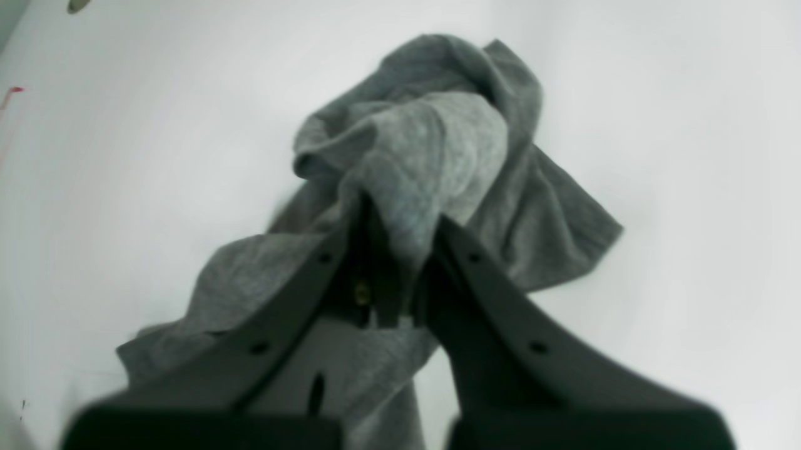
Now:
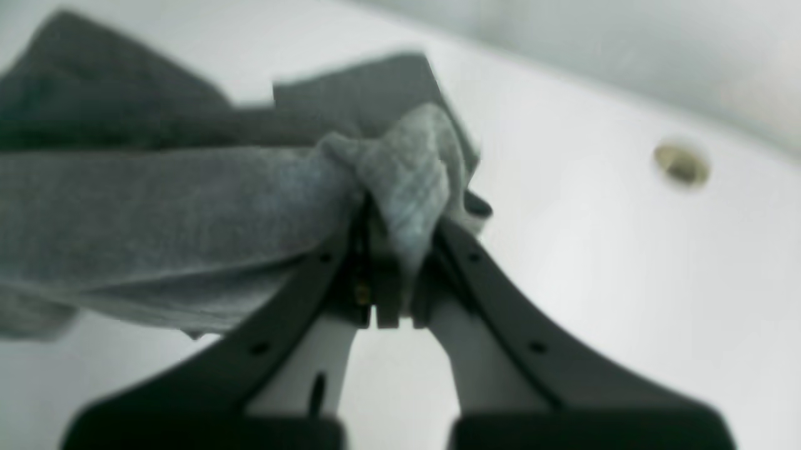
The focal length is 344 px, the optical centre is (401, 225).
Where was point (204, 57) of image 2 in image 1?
[270, 41]
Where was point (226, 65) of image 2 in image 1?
[295, 42]
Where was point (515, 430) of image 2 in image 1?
on the gripper
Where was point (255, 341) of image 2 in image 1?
on the gripper
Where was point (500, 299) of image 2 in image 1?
on the gripper
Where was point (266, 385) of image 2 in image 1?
on the gripper
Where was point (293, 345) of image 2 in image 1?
on the gripper
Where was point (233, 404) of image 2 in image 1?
on the gripper
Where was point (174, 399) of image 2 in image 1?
on the gripper
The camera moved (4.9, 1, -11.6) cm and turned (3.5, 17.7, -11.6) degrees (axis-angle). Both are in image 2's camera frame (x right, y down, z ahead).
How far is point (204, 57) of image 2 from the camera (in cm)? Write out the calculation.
Match in image 1: (270, 41)
Lens distortion: small
Without the rotation = (270, 41) rotated by (-3.5, -17.7, 11.6) degrees = (183, 3)
Shift in y = 3 − 57 = -54 px
Pixels from centre = 3 − 225 = -222 px
Depth = (focal length × move down − pixels from centre × move ahead) / shift = (344 × 1 − (-222) × (-11.6)) / (-54) = (344 − 2575.2) / (-54) = -2231.2 / (-54) = 41.3 cm
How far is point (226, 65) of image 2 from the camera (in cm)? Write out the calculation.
Match in image 1: (295, 42)
Lens distortion: small
Without the rotation = (295, 42) rotated by (-3.5, -17.7, 11.6) degrees = (213, 15)
Shift in y = 15 − 65 = -50 px
Pixels from centre = 15 − 225 = -210 px
Depth = (focal length × move down − pixels from centre × move ahead) / shift = (344 × 1 − (-210) × (-11.6)) / (-50) = (344 − 2436) / (-50) = -2092 / (-50) = 41.8 cm
